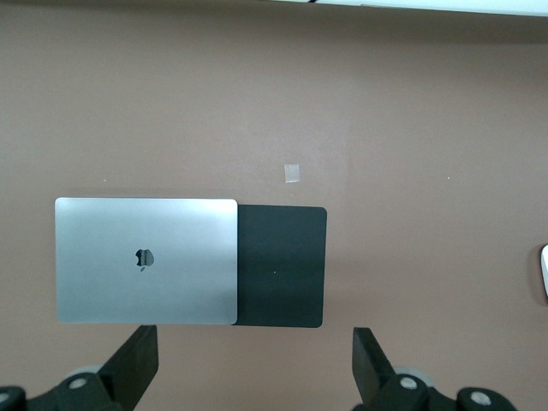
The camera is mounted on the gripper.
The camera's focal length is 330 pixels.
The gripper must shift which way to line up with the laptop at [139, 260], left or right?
left

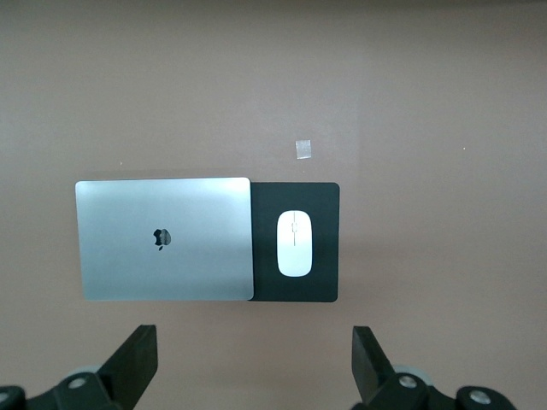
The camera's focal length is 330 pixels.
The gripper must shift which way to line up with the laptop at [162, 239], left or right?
left

